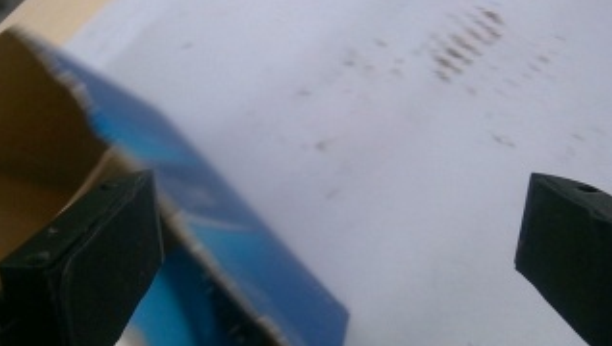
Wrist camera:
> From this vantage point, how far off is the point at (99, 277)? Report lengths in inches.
3
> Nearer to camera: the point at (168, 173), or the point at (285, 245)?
point at (168, 173)
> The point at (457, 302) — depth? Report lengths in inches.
13
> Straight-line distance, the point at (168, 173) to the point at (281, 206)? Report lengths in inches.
5
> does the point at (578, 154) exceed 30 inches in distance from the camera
no
